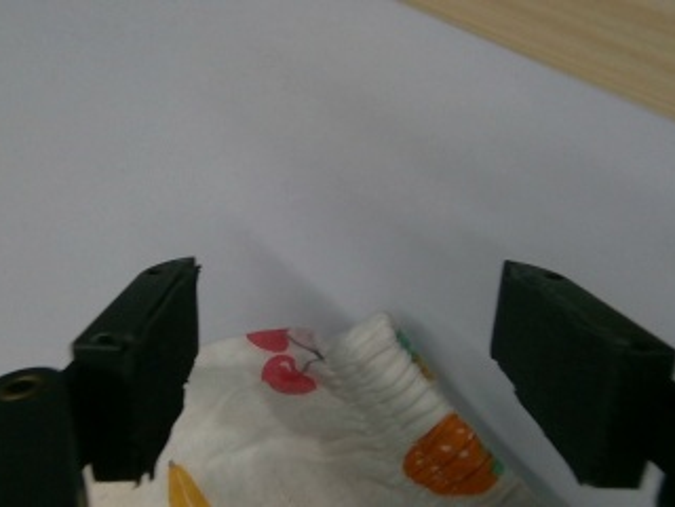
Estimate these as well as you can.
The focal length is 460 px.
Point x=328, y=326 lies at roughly 133 mm from the camera.
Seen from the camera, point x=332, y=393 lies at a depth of 115 mm.
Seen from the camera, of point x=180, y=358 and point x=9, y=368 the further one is point x=9, y=368.
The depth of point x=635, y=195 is 142 mm.
